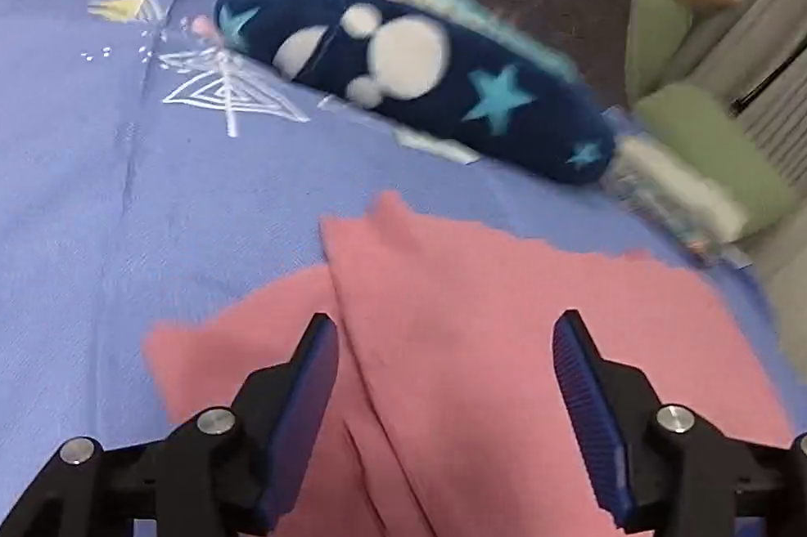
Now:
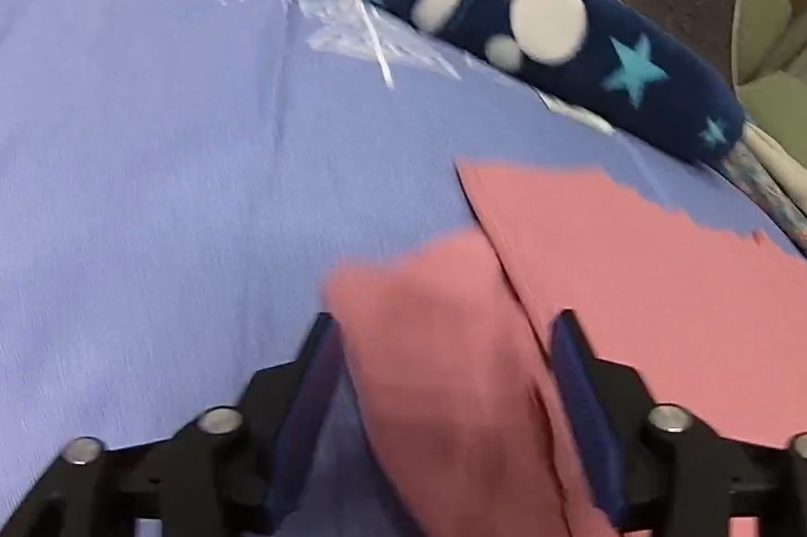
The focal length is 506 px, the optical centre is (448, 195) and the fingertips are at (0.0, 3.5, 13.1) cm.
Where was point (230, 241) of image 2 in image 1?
[84, 293]
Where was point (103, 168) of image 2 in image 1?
out of view
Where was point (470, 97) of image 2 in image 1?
[316, 141]
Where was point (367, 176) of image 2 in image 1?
[204, 227]
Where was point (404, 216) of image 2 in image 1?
[237, 263]
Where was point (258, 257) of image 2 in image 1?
[106, 308]
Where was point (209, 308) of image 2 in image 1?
[67, 356]
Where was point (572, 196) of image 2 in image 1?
[411, 234]
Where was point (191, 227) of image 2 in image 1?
[54, 280]
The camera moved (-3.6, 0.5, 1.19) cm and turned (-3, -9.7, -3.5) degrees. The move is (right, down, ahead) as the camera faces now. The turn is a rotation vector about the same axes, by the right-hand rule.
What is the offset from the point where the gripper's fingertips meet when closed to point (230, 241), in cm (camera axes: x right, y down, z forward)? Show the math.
Match in image 1: (84, 293)
Lens distortion: too large to triangulate
Depth ≈ 16.1 cm
Right of the camera ≈ -7.5 cm
Down from the camera ≈ 1.6 cm
From the fingertips = (right, down, depth) - fingertips = (-7.5, 1.6, 16.1) - (0.0, 3.5, 13.1) = (-7.5, -1.9, 3.0) cm
Between the fingers? no
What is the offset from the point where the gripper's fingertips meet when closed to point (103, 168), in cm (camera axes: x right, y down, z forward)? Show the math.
Match in image 1: out of view, so can't triangulate
Depth ≈ 17.3 cm
Right of the camera ≈ -14.2 cm
Down from the camera ≈ -1.1 cm
From the fingertips = (right, down, depth) - fingertips = (-14.2, -1.1, 17.3) - (0.0, 3.5, 13.1) = (-14.2, -4.6, 4.2) cm
Between the fingers? no
